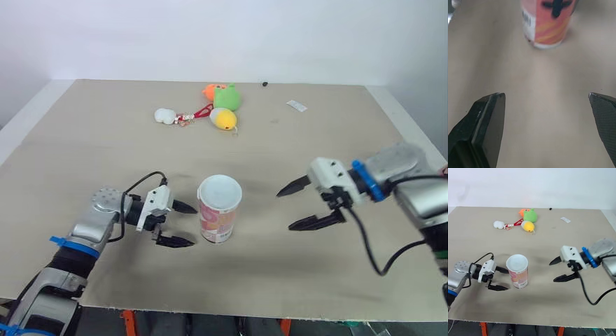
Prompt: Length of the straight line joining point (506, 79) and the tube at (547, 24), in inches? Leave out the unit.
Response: 3.0

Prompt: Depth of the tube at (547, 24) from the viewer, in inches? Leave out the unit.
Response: 5.8

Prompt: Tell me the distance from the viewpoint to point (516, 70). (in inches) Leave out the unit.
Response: 6.6

